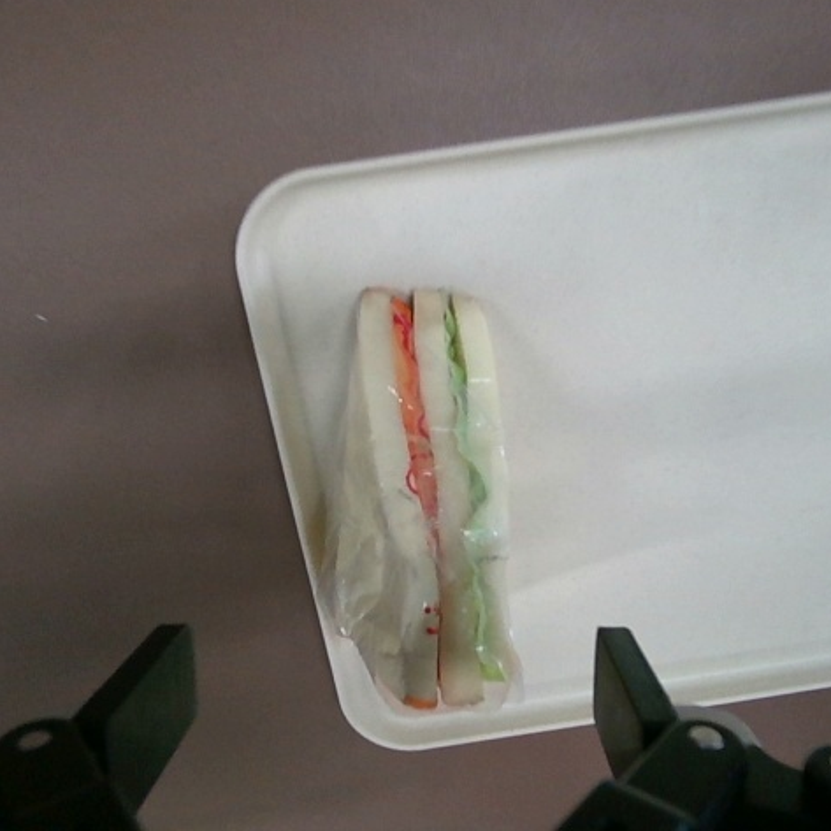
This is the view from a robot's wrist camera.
(1) How far are you from the tray at pixel (749, 322)? Measure from the fingertips. [metres]
Solution: 0.205 m
